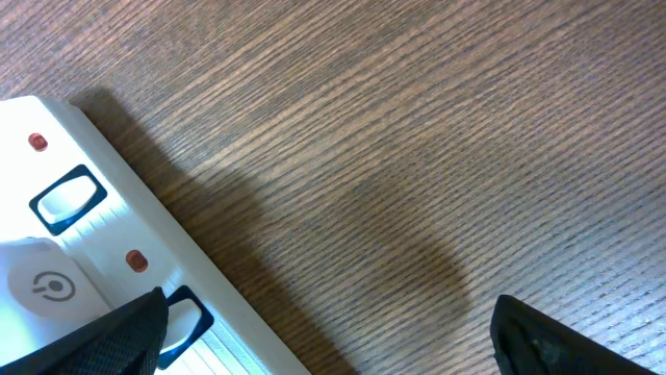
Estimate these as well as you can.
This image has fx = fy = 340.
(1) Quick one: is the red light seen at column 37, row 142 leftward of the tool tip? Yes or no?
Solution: yes
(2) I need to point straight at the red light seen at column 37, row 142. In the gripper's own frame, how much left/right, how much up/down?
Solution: 9.6 centimetres to the left, 3.9 centimetres up
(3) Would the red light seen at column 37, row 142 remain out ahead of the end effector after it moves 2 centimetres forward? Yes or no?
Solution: yes
